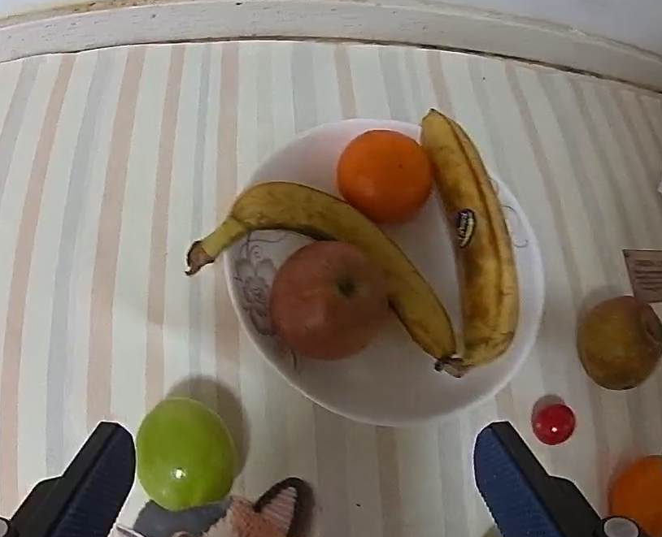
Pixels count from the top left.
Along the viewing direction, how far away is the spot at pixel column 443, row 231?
about 33.9 centimetres
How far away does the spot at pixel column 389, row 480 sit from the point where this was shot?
about 27.7 centimetres
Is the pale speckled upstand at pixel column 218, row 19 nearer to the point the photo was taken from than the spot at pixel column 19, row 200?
no
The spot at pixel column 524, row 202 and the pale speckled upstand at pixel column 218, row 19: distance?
about 28.6 centimetres
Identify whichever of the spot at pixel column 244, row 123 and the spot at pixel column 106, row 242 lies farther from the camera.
the spot at pixel column 244, row 123
